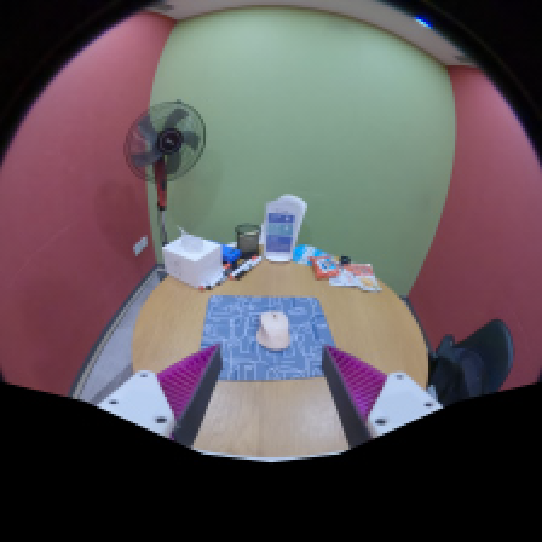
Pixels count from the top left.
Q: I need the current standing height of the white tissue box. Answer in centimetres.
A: 9.2 centimetres
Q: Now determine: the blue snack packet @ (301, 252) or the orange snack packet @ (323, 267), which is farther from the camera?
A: the blue snack packet
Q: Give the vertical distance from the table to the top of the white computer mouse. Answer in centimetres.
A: 4.6 centimetres
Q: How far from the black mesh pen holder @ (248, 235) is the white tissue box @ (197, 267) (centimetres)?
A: 22.3 centimetres
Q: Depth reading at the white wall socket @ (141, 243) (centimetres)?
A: 150.4 centimetres
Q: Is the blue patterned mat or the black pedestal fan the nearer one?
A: the blue patterned mat
